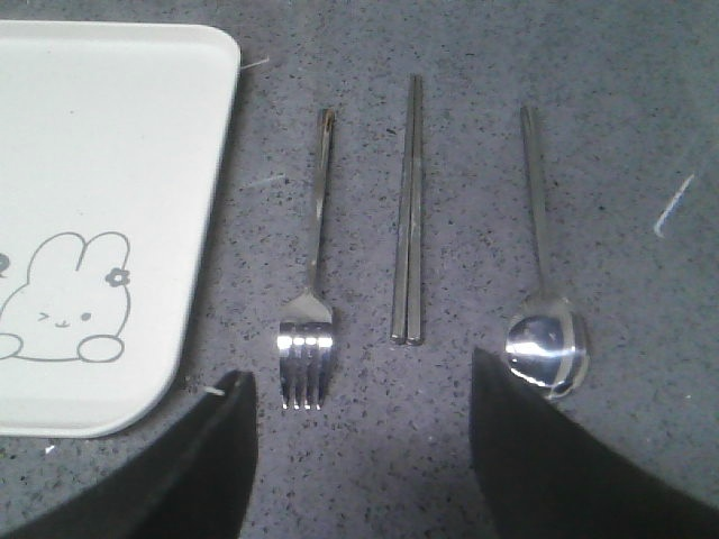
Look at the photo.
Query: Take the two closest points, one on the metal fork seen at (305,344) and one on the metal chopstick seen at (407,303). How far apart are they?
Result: 0.03 meters.
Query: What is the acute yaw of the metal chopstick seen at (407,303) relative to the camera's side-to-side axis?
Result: 86 degrees.
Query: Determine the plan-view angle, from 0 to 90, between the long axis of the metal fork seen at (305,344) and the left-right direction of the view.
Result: 89 degrees.
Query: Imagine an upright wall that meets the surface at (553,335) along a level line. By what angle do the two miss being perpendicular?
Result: 6 degrees.
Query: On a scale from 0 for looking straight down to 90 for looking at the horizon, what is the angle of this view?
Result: 32 degrees.
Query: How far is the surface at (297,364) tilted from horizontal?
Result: 6 degrees.
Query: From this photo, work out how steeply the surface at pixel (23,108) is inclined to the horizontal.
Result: 1 degree.
